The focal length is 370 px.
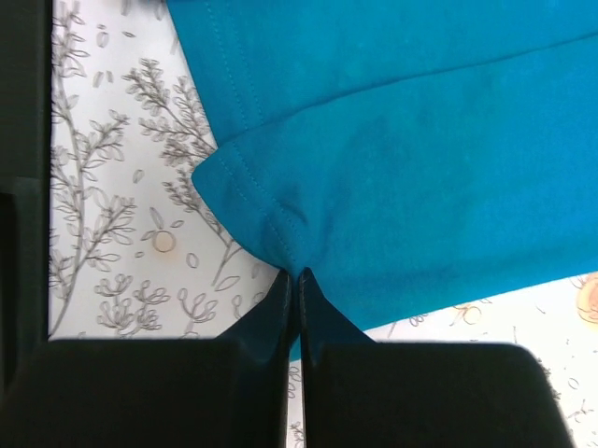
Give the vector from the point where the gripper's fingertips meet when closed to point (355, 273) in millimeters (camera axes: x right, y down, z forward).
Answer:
(25, 0, 3)

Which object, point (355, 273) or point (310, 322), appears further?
point (355, 273)

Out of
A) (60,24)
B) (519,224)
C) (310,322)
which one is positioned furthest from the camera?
(519,224)

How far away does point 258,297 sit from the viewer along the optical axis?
6.18 inches

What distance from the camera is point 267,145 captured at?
14.1 centimetres

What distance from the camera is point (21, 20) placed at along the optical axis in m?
0.130

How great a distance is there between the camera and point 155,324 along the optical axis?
0.518 ft

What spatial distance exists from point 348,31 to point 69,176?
12.1 centimetres

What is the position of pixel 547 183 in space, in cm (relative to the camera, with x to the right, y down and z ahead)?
(10.2, -1.8, 14.9)

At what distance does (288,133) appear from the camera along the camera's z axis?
14.0 cm

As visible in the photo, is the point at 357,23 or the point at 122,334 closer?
the point at 357,23

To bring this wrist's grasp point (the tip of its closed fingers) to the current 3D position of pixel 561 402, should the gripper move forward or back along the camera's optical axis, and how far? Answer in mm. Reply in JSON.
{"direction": "forward", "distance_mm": 24}

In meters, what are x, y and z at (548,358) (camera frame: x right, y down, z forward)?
(0.116, 0.061, 0.169)

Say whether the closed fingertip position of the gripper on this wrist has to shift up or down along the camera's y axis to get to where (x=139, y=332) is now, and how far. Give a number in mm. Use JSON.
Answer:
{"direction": "down", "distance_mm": 26}

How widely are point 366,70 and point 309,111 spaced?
0.027 metres

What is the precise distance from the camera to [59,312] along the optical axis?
15.5cm

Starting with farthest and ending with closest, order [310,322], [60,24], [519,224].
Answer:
[519,224] > [60,24] > [310,322]

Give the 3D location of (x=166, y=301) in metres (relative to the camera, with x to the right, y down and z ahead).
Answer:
(-0.056, 0.031, 0.156)

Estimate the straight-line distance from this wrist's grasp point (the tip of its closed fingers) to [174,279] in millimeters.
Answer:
51

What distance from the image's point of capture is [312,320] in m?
0.091

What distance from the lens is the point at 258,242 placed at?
148 mm

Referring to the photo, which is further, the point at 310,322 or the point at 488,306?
the point at 488,306

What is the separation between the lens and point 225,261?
0.501ft

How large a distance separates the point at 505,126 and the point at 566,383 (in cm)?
12.5

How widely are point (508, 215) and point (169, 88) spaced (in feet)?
0.472

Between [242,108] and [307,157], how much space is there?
3.1cm

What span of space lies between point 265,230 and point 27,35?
0.364 ft
